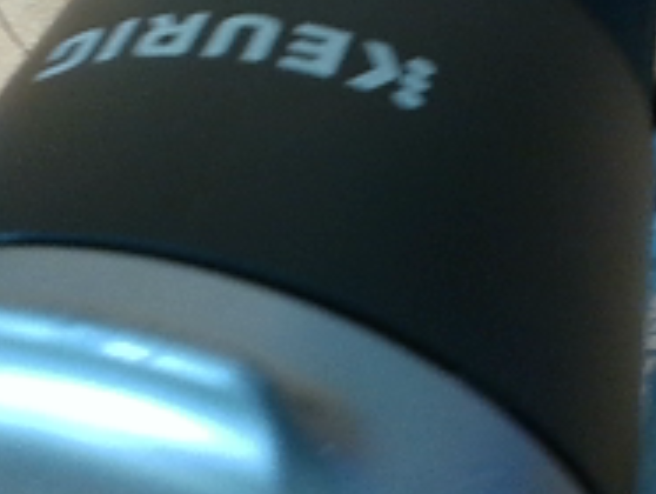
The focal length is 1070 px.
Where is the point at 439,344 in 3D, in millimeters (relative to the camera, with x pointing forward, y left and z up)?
(119, -12, -11)

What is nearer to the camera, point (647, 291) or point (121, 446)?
point (121, 446)

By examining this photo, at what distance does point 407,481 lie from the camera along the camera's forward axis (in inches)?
4.32

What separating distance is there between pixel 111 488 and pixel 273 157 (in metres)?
0.047

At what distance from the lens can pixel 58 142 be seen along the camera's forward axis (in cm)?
13.5

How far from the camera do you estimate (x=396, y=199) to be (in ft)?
0.422

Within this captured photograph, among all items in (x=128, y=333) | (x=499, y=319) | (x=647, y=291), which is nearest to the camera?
(x=128, y=333)

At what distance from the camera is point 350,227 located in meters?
0.123

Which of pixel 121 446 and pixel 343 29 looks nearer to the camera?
pixel 121 446

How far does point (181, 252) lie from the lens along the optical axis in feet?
0.384

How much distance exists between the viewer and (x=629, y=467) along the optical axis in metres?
0.140

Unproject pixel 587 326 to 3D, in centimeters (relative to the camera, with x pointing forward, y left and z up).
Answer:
(13.8, -3.3, -1.0)

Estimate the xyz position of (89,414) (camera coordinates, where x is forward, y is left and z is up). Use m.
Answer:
(0.098, 0.021, -0.015)

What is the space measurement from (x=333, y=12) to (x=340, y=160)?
0.028m

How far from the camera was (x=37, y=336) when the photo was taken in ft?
0.321

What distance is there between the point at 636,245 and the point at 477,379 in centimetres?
5.5

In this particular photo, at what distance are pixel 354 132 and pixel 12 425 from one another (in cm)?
5.6

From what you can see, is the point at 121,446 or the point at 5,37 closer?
the point at 121,446

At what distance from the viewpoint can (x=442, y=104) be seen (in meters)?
0.142

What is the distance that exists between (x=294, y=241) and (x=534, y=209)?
3.8 centimetres

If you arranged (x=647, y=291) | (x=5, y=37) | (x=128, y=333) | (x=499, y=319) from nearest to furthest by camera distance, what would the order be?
(x=128, y=333) < (x=499, y=319) < (x=647, y=291) < (x=5, y=37)

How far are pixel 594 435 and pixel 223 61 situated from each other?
0.066m

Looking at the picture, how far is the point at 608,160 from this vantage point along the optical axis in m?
0.161
